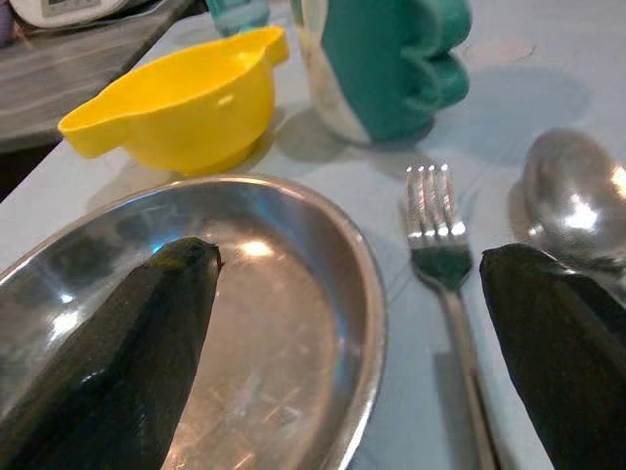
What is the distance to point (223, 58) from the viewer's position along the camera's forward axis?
289 mm

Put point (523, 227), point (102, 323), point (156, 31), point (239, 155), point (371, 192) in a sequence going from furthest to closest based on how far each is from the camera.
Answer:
point (156, 31), point (239, 155), point (371, 192), point (523, 227), point (102, 323)

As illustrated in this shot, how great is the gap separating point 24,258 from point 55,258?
0.040 ft

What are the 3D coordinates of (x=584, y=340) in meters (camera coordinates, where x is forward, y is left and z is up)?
(0.063, -0.043, -0.017)

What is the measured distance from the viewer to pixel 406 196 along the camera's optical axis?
0.196 meters

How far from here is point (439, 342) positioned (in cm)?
13.6

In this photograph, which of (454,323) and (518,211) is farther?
(518,211)

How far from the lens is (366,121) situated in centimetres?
22.9

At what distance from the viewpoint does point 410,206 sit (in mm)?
184

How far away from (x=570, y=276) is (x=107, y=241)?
192 mm

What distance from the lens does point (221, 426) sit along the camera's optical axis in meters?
0.135

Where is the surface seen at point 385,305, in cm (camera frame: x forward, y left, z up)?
(12.0, -2.2, -2.2)

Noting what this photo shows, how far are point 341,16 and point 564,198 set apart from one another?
4.99 inches

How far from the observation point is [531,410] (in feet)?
0.260

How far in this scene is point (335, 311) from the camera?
0.492ft

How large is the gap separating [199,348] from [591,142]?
19.1 cm

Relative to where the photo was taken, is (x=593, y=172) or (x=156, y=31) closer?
(x=593, y=172)

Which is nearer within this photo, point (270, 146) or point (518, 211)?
point (518, 211)

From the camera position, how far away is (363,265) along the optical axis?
131 mm

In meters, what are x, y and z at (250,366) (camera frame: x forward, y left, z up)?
(0.147, 0.023, -0.050)

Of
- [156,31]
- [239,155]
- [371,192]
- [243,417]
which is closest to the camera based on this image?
[243,417]

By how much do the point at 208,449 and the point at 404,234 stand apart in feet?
0.377

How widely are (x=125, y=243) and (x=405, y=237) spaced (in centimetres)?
13.6
